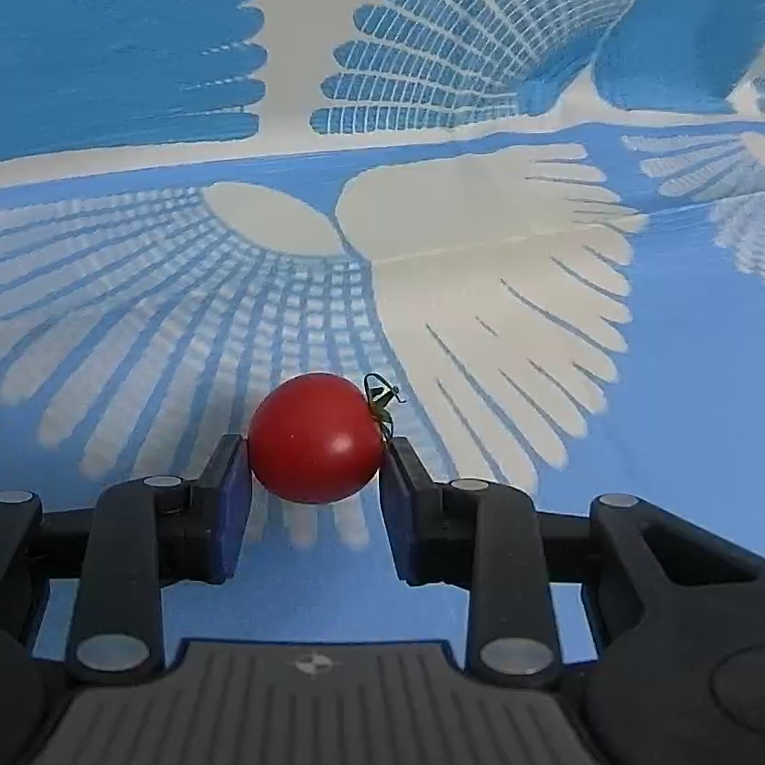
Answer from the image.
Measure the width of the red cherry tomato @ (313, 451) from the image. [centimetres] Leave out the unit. 2.9
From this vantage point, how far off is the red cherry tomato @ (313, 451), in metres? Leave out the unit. 0.136
